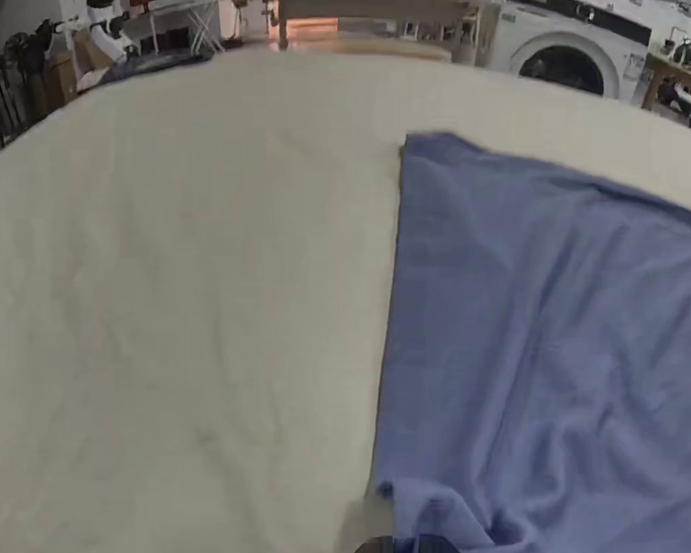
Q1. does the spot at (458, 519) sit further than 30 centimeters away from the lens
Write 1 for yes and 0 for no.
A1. 0

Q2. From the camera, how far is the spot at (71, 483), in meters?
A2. 0.158 meters

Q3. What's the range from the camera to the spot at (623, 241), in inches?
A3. 12.3 inches

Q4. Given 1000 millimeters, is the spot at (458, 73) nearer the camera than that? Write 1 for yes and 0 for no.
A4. 1

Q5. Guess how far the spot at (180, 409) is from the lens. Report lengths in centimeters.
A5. 19.1 centimeters

